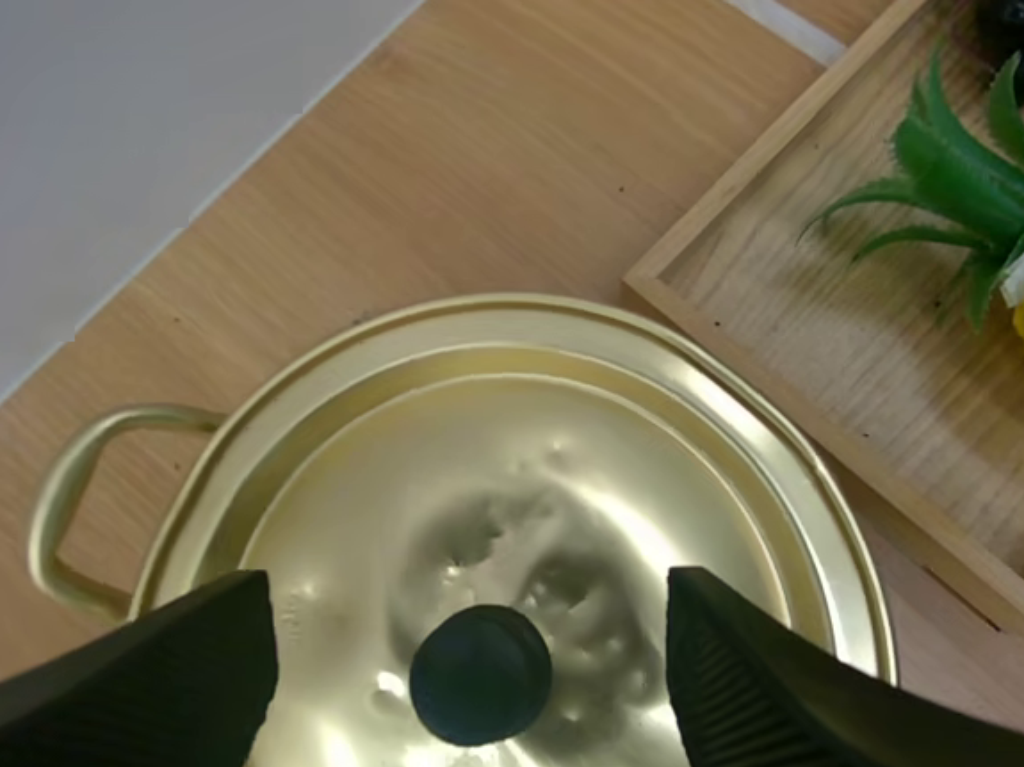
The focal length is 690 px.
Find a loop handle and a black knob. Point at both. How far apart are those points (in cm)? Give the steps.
Loop handle: at (66, 508), depth: about 15.2 cm
Black knob: at (479, 673), depth: about 12.6 cm
Offset in the image plane: about 9.8 cm
Depth offset = 15.2 - 12.6 = 2.6 cm
Straight-line distance = sqrt(offset in the image plane^2 + depth offset^2) = sqrt(9.8^2 + 2.6^2) = 10.1 cm
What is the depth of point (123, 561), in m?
0.239
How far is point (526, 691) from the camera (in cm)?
12.9
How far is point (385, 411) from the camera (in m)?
0.167
